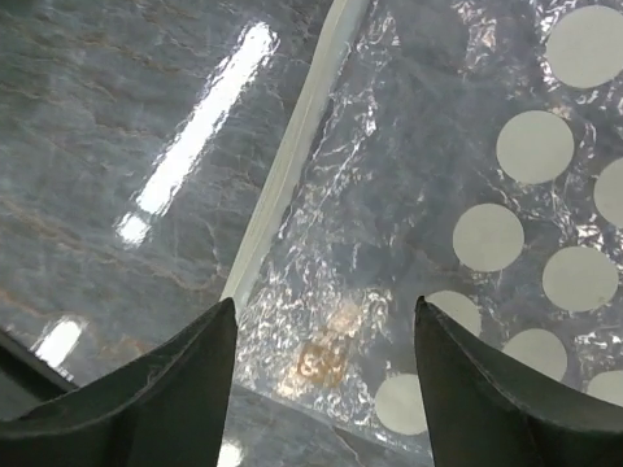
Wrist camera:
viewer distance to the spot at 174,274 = 24.4 cm
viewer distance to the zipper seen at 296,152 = 22.4 cm
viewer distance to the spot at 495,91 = 20.7 cm
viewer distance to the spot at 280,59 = 21.7 cm
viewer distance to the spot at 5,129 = 24.2 cm
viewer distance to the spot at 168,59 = 22.4 cm
